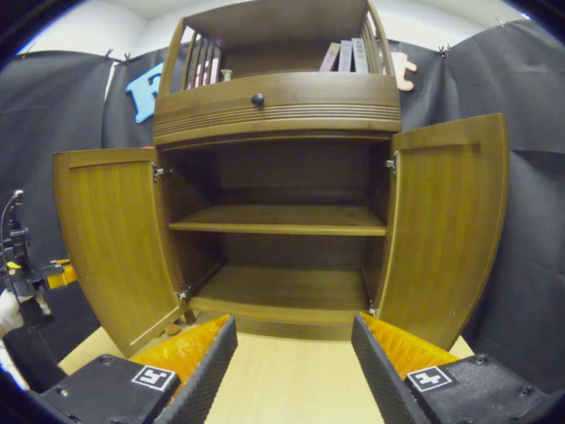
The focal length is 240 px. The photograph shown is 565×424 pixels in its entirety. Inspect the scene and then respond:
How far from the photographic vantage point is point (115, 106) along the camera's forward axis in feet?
2.683

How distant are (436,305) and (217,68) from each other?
3.518 feet

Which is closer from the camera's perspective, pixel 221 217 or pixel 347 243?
pixel 221 217

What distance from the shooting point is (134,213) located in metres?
0.454

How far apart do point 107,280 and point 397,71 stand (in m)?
1.409

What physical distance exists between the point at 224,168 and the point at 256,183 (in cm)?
13.8

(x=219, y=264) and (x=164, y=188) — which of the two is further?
(x=219, y=264)

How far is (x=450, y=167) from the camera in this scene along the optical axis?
9.39 inches

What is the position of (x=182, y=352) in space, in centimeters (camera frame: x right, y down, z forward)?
(-5.2, 7.9, 9.1)

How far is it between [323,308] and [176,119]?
2.235ft

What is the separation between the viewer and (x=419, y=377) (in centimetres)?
5.7

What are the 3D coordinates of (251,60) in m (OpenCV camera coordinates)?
(-0.132, -0.697, 0.757)

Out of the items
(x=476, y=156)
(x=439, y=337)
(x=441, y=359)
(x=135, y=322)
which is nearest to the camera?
(x=441, y=359)

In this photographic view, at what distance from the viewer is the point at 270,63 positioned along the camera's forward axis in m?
0.753

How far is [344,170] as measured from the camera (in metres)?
0.785

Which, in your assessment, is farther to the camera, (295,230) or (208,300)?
(208,300)

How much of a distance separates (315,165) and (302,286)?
1.553 ft

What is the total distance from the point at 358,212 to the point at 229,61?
0.846m

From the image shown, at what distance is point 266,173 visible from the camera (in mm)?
828

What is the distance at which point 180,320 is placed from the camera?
651 millimetres

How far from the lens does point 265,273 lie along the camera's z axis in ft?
2.776

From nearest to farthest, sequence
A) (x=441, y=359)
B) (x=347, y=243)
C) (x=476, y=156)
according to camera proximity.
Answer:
(x=441, y=359), (x=476, y=156), (x=347, y=243)

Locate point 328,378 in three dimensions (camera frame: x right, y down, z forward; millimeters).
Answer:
(105, 444, 412)
